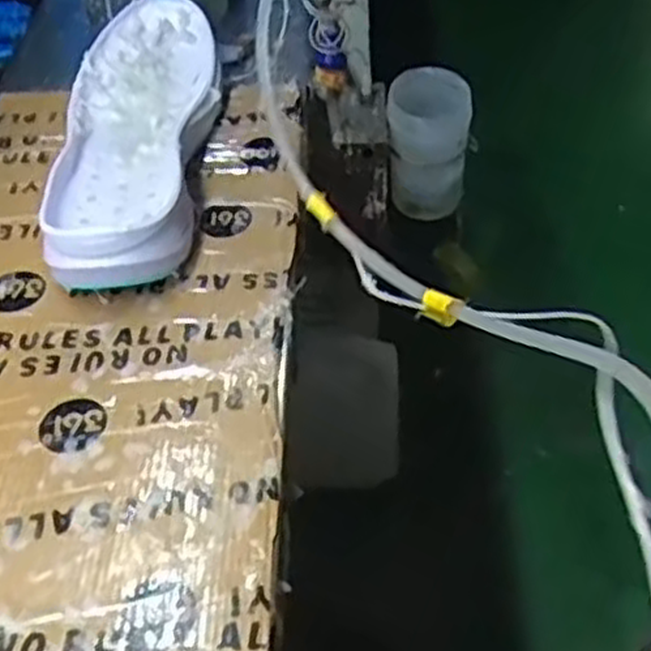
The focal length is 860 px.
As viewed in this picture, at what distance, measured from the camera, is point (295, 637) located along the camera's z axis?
1.226 meters

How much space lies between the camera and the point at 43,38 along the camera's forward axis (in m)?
0.802

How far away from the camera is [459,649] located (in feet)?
4.065

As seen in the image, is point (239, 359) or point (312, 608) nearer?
point (239, 359)

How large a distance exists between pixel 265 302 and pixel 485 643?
88.2cm

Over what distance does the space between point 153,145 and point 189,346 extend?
0.553 ft

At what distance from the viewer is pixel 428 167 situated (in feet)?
2.552

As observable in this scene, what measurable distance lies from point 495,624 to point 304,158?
0.851m

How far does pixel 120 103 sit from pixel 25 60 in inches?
8.96

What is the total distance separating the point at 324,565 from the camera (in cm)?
125.3

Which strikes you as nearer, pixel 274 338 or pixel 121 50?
pixel 274 338

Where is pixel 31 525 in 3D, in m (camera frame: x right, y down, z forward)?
(-0.141, 0.096, 0.447)

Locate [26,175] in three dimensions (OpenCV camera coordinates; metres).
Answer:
(-0.207, -0.106, 0.620)

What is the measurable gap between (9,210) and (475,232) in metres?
1.464

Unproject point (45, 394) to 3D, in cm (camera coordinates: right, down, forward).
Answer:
(-15.3, 3.7, 49.6)

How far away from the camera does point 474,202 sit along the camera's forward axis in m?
1.904

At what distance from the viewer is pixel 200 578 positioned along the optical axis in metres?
0.423

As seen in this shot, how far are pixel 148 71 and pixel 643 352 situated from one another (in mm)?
1664

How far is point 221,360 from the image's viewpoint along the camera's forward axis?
504 mm

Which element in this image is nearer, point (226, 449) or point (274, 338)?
point (226, 449)

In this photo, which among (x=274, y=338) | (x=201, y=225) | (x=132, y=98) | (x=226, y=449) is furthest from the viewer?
(x=132, y=98)

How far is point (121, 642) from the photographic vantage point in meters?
0.408

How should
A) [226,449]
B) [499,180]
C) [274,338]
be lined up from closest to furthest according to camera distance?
[226,449] < [274,338] < [499,180]
